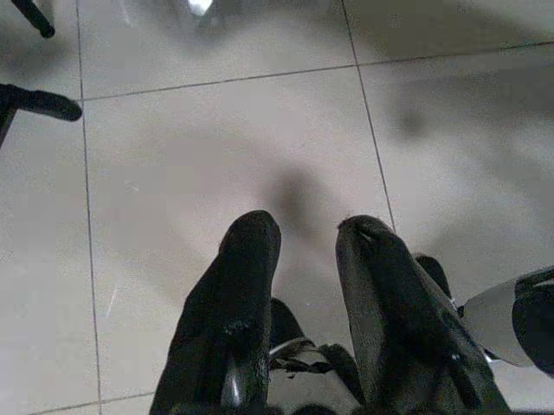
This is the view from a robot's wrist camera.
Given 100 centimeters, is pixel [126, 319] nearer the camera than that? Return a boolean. true
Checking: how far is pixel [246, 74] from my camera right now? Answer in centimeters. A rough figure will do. It's about 71 centimeters away.
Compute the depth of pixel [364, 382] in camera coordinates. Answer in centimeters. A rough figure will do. It's roughly 8 centimeters from the lens.
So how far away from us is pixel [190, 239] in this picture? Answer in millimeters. Its depth is about 640 millimeters.
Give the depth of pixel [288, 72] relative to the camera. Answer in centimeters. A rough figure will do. Estimated at 71 centimeters.
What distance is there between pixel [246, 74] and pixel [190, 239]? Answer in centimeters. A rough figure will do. Approximately 35 centimeters.
